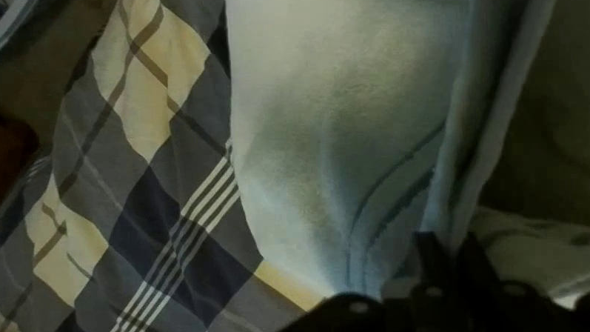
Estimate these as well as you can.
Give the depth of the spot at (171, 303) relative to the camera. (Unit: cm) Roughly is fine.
61 cm.
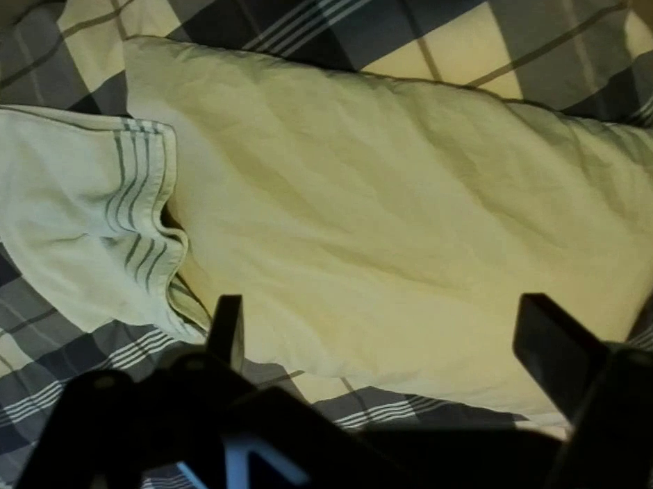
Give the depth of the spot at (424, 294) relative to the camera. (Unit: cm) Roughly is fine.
64 cm.
